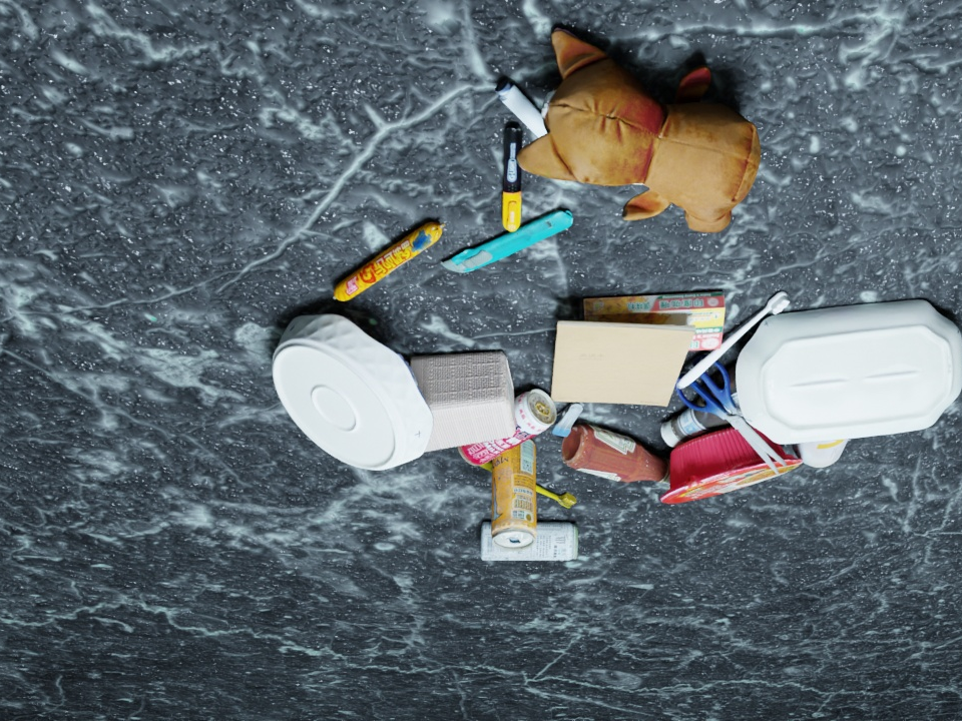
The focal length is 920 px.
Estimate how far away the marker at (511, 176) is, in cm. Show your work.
Edges: (513, 121), (511, 231)
Real span across the view ≈ 10.4 cm
Span in pixels = √((513 - 511)² + (231 - 121)²) = 110 px
Depth = focal length × real span / span in pixels = 920 × 10.4 / 110 = 87.0 cm
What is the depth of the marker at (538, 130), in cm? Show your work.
Edges: (506, 77), (554, 179)
Real span across the view ≈ 10.2 cm
Span in pixels = √((554 - 506)² + (179 - 77)²) = 113 px
Depth = focal length × real span / span in pixels = 920 × 10.2 / 113 = 83.0 cm
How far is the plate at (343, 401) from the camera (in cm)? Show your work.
Edges: (277, 344), (426, 450)
Real span across the view ≈ 20.3 cm
Span in pixels = √((426 - 277)² + (450 - 344)²) = 183 px
Depth = focal length × real span / span in pixels = 920 × 20.3 / 183 = 102.1 cm
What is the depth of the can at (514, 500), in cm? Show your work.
Edges: (514, 446), (514, 548)
Real span across the view ≈ 13.3 cm
Span in pixels = 548 - 446 = 102 px
Depth = focal length × real span / span in pixels = 920 × 13.3 / 102 = 120.0 cm
